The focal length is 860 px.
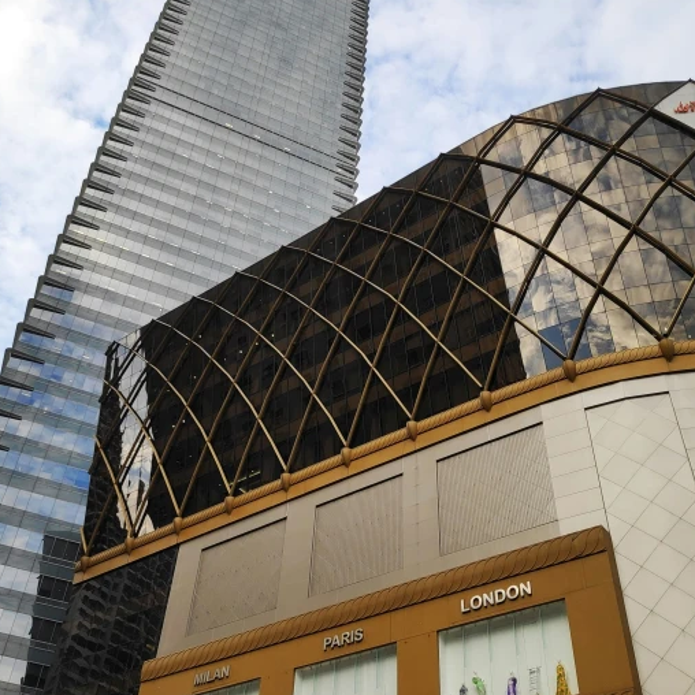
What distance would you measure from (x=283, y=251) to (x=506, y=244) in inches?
715

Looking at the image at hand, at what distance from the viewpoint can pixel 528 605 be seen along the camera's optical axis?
30.6 metres

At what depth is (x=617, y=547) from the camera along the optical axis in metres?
30.8

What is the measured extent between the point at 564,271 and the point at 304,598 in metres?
19.5

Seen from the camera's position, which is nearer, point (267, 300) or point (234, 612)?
point (234, 612)

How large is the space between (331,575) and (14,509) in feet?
151

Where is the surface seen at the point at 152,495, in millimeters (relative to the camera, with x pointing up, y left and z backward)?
(-9093, 11952, -52519)

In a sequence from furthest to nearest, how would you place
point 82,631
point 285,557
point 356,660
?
point 82,631, point 285,557, point 356,660

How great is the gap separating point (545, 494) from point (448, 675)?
784 cm

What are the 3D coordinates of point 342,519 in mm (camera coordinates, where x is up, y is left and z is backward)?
(-8098, 232, -40610)

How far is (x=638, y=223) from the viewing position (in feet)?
134

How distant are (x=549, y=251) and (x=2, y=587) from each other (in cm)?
5317

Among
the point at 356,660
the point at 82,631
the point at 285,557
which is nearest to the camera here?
the point at 356,660

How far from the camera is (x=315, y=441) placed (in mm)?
46006

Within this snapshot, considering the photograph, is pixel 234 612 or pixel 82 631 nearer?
pixel 234 612

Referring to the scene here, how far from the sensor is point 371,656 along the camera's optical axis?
33982 millimetres

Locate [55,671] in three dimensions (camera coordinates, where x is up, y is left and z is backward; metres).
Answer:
(-19.15, 17.30, -50.56)

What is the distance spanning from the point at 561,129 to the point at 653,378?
16608mm

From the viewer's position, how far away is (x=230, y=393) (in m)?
53.4

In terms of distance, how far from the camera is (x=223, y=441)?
51.4 m

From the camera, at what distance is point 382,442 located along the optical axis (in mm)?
41860

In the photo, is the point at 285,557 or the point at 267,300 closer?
the point at 285,557

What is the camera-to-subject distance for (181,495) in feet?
166
